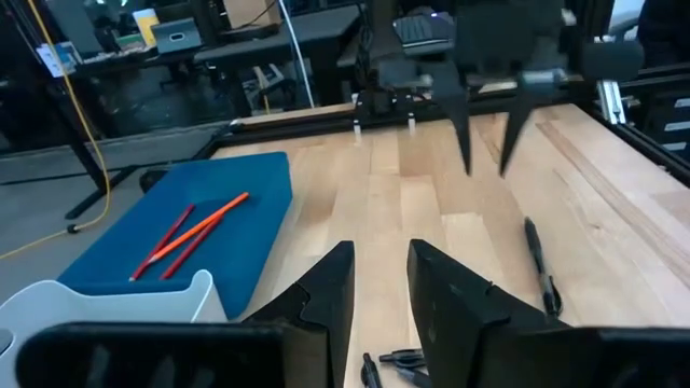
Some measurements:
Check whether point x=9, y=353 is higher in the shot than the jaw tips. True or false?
False.

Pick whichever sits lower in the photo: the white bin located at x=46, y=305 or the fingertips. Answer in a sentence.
In the photo, the white bin located at x=46, y=305 appears lower than the fingertips.

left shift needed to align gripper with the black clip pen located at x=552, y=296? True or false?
false

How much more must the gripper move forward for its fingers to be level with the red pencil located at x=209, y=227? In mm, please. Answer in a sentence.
In the gripper's forward direction, the gap from the tips to the red pencil located at x=209, y=227 measures 343 millimeters.

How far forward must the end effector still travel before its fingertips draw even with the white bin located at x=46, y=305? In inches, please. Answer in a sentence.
The approach-axis offset between the TCP and the white bin located at x=46, y=305 is 6.7 inches.

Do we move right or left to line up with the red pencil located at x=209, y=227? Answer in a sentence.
With the gripper as reference, the red pencil located at x=209, y=227 sits to the left.

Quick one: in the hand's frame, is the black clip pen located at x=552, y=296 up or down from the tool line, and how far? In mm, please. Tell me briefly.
Move the gripper 127 millimeters down.

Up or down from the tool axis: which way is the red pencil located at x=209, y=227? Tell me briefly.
The gripper should go down.

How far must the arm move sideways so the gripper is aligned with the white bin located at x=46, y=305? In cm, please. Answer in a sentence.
The lateral offset of the white bin located at x=46, y=305 from the gripper fingertips is 29.0 centimeters left.

